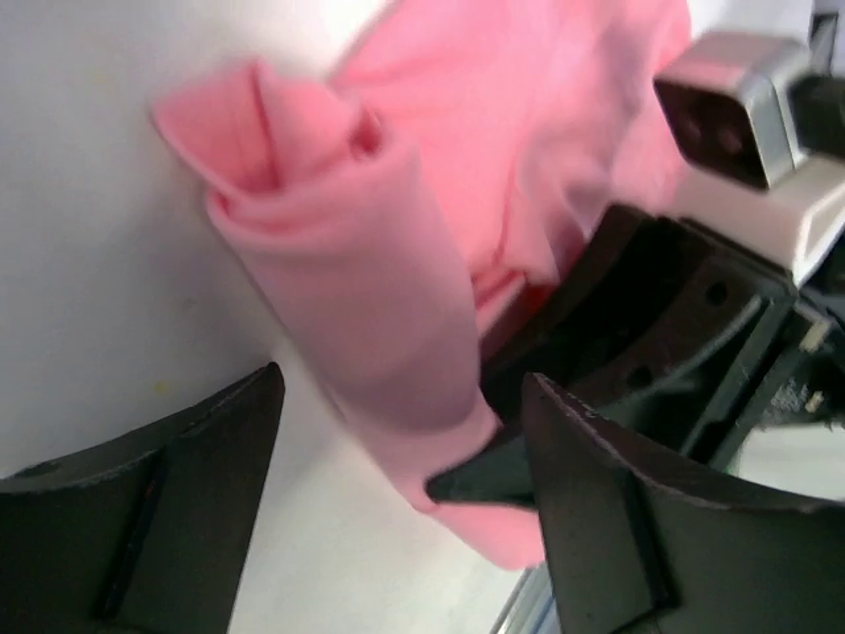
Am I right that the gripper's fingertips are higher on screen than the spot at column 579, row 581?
Yes.

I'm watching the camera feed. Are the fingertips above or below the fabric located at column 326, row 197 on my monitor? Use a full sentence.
In the 2D image, the fingertips are below the fabric located at column 326, row 197.

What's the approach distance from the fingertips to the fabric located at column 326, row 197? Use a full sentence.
Along the tool axis, the fabric located at column 326, row 197 sits beyond the tool tip by 16 mm.

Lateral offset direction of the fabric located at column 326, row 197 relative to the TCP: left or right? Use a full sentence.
Aligning the TCP with the fabric located at column 326, row 197 requires a shift to the left.

